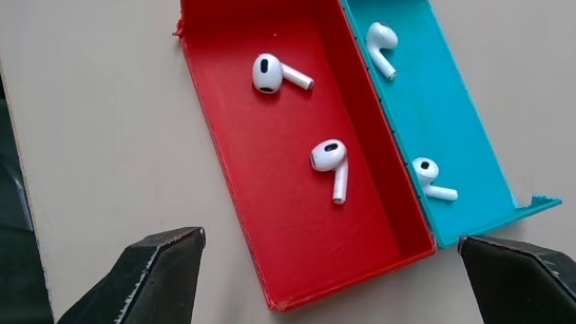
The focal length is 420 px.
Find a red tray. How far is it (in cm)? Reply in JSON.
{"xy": [313, 247], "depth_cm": 19.8}
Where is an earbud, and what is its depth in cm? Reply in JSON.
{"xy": [269, 71], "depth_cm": 20.0}
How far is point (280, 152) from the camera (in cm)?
20.6
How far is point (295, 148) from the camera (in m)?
0.208
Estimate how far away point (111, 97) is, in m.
0.197
